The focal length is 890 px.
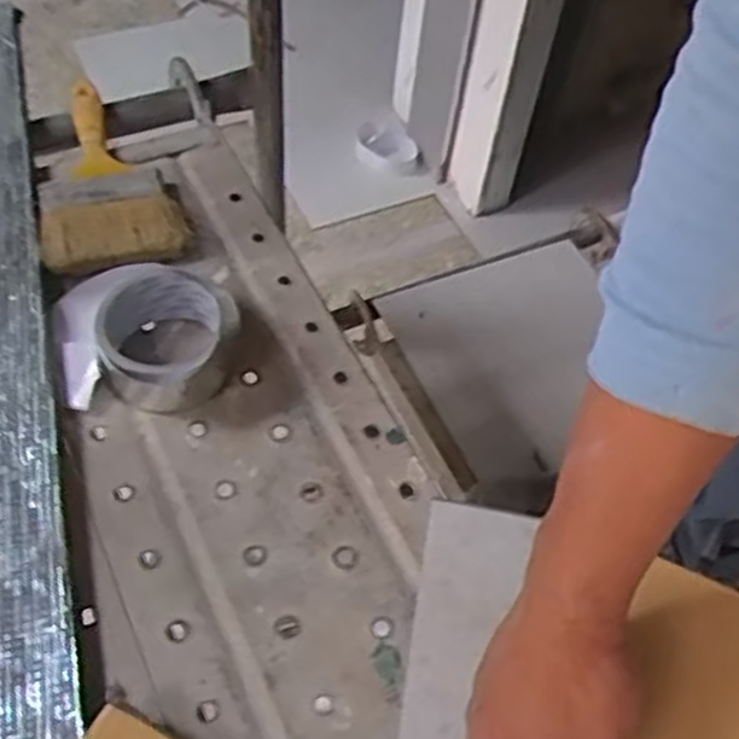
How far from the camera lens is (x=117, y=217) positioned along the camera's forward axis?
65.1 cm

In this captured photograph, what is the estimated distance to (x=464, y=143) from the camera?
1809mm

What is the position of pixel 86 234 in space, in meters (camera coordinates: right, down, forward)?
(-0.204, -0.097, 0.638)

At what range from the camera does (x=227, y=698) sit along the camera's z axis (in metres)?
0.495

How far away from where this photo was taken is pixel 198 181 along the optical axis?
710 millimetres

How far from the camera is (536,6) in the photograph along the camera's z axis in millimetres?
1587

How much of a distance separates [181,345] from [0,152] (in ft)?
0.717

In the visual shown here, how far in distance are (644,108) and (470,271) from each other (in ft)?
3.953

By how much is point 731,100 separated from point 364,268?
4.786 feet

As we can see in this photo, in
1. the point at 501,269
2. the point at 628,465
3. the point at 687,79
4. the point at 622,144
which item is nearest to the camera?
the point at 687,79

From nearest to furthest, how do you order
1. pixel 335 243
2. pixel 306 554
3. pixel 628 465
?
1. pixel 628 465
2. pixel 306 554
3. pixel 335 243

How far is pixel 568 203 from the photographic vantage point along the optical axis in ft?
6.277

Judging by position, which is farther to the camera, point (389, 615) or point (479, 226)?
point (479, 226)

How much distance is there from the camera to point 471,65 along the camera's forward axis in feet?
5.632

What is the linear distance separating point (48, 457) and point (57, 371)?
7.0cm

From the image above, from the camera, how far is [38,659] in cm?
48.0

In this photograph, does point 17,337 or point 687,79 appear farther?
point 17,337

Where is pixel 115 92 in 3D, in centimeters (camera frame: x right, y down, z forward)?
(-57.5, -62.7, 200.4)

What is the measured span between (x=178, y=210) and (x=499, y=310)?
544mm

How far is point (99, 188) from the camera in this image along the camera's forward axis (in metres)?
0.671

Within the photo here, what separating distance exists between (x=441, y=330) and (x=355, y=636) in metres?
0.628

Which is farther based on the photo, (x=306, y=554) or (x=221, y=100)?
(x=221, y=100)

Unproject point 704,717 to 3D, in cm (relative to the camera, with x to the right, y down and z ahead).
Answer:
(17.2, 17.9, 46.2)
